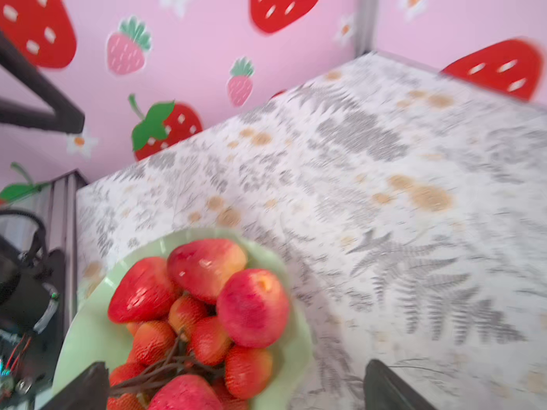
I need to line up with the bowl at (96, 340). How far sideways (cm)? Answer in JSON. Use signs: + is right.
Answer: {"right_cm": -14}
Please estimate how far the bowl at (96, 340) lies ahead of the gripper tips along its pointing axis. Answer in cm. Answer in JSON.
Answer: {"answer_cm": 13}
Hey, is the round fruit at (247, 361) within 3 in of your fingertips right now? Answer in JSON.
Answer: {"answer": false}
